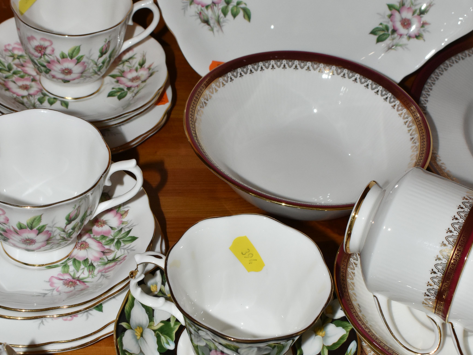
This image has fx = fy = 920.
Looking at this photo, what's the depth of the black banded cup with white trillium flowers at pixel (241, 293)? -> ~546 mm
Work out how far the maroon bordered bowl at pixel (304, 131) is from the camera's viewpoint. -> ~634 mm
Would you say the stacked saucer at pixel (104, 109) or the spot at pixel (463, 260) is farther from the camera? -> The stacked saucer at pixel (104, 109)
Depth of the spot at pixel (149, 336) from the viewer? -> ~519 mm
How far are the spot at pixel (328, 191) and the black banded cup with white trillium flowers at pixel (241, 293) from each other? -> ~98 mm
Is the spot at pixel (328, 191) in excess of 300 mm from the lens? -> Yep
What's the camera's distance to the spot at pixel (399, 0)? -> ~658 mm
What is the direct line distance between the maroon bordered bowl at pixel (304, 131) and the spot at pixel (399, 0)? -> ~121 mm
